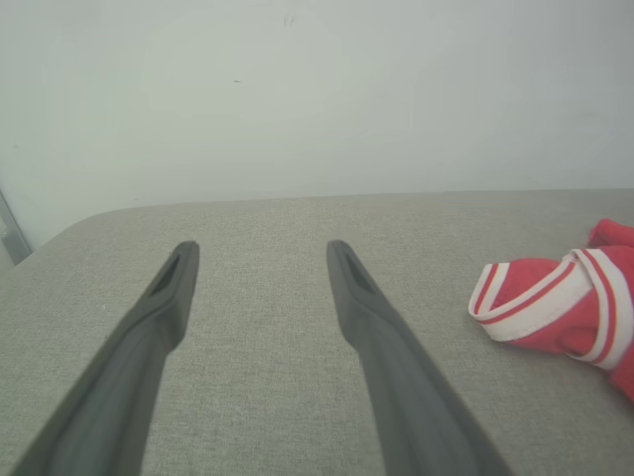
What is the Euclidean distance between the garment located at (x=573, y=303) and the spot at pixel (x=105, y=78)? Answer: approx 74.9 cm
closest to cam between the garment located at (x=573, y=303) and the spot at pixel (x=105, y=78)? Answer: That would be the garment located at (x=573, y=303).
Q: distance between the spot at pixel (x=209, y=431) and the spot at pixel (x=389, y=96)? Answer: Roughly 60.0 cm.
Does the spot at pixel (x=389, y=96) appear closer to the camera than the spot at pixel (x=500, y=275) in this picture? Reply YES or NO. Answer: NO
